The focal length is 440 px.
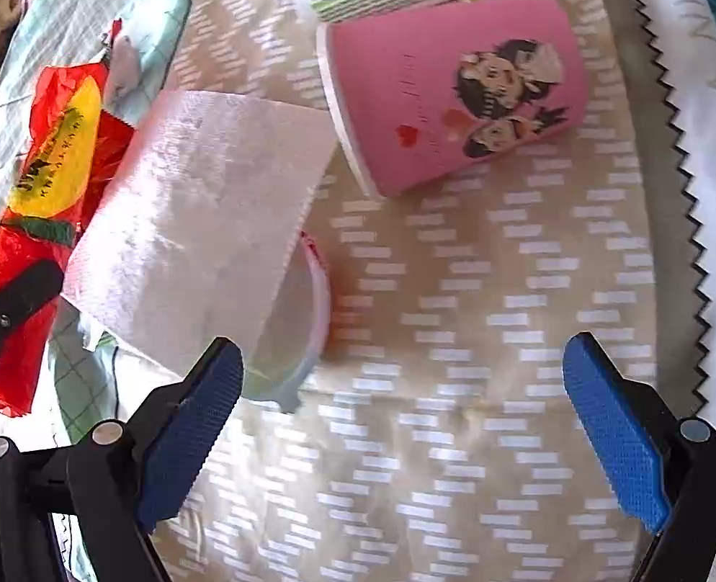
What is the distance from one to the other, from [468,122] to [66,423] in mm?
300

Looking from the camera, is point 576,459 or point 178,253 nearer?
point 576,459

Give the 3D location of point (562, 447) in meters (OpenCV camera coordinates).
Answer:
(0.076, 0.063, 0.150)

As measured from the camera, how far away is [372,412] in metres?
0.182

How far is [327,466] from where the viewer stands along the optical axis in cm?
18.7

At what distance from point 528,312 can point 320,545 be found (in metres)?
0.142

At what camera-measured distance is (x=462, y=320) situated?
0.171m

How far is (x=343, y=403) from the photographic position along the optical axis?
0.613 feet

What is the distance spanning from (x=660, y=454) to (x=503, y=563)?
12.5 cm

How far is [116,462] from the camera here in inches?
2.76

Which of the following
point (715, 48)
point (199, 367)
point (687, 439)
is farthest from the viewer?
point (715, 48)

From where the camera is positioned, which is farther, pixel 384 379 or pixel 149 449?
pixel 384 379

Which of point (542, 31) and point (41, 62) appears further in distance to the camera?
point (41, 62)

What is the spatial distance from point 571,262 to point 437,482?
103 millimetres

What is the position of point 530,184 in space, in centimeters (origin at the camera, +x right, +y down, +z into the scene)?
(7.0, -4.2, 16.6)

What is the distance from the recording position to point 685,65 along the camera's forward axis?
0.132 meters

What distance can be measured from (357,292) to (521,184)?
8.2cm

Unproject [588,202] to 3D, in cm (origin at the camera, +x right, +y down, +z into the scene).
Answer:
(9.1, -3.3, 15.6)

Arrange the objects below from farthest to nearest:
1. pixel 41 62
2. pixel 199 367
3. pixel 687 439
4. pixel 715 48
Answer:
pixel 41 62
pixel 715 48
pixel 199 367
pixel 687 439

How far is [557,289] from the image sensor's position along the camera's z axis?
0.516 feet

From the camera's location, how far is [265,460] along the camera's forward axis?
0.652 feet

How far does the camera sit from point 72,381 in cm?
25.2

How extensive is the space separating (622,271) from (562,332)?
3.3 cm
